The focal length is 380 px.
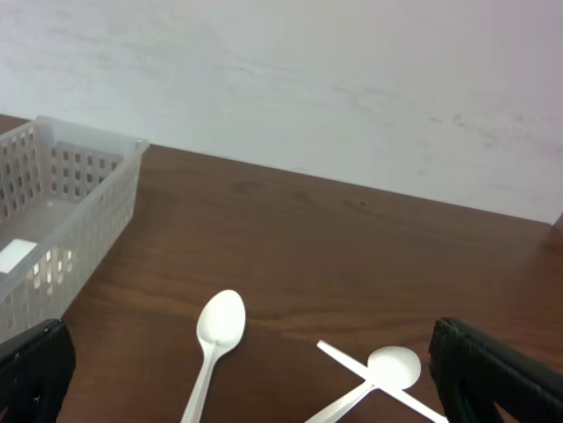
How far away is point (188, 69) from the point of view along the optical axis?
54.8 centimetres

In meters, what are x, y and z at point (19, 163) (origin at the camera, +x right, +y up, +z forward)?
(-0.263, 0.048, 0.356)

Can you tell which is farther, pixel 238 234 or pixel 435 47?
pixel 435 47

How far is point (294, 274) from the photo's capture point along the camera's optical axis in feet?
1.325

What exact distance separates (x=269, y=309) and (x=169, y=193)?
221mm

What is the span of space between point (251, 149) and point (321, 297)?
0.310 m

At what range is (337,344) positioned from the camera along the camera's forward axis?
0.335 m

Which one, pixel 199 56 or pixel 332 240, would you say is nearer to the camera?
pixel 332 240

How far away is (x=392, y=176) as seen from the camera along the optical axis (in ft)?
2.140

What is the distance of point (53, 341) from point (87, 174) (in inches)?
13.62

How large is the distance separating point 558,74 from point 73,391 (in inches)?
28.21

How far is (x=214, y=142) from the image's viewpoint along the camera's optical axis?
23.81 inches

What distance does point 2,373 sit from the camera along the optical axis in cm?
6.5

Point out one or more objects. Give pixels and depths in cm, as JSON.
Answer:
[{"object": "spoons", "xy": [210, 351], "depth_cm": 28.8}]

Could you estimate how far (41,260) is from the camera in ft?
0.741

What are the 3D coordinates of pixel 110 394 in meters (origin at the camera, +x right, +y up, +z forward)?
(-0.114, -0.122, 0.243)

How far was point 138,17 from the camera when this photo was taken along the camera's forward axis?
1.665 feet

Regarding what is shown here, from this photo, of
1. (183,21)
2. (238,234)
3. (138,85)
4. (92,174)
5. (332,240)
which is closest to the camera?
(92,174)
